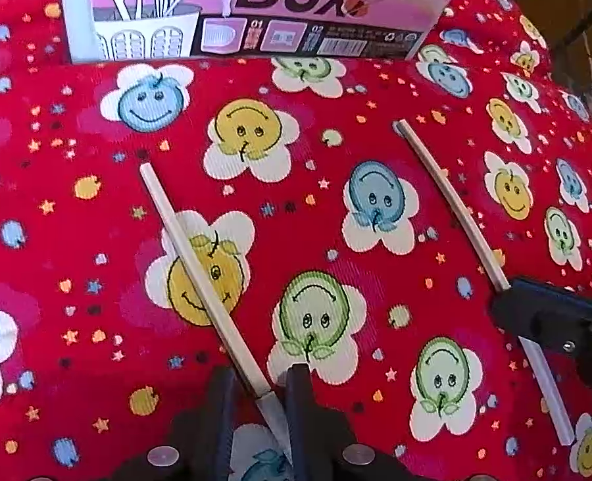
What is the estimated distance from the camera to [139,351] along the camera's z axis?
0.12m

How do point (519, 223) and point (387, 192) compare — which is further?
point (519, 223)

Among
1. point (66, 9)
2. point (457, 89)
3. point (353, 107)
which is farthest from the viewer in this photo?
point (457, 89)

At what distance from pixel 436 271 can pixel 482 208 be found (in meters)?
0.05

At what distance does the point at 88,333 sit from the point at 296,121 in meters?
0.11

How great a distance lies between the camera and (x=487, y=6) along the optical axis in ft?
0.90

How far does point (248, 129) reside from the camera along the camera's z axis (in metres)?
0.15

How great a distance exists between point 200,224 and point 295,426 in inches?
2.93

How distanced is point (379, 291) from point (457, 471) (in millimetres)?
79

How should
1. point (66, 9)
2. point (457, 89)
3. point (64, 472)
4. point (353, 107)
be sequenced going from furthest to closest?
point (457, 89) > point (353, 107) > point (66, 9) > point (64, 472)

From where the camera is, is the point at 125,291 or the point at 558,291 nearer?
the point at 125,291

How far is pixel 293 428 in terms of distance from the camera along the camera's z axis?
3.50 inches

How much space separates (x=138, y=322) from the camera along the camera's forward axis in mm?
119

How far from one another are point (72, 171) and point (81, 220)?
0.064ft

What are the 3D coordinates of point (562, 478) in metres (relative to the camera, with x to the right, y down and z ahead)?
(0.137, 0.113, 0.145)

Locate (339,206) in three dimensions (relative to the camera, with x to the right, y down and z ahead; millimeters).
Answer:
(16, -13, 153)

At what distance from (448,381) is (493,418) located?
30mm

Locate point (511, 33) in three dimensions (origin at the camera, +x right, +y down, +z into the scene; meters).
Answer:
(0.185, -0.178, 0.278)

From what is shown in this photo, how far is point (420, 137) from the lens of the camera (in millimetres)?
178

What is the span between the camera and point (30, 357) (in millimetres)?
104

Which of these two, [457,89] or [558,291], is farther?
[457,89]

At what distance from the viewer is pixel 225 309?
129mm

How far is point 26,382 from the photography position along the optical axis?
0.10 m
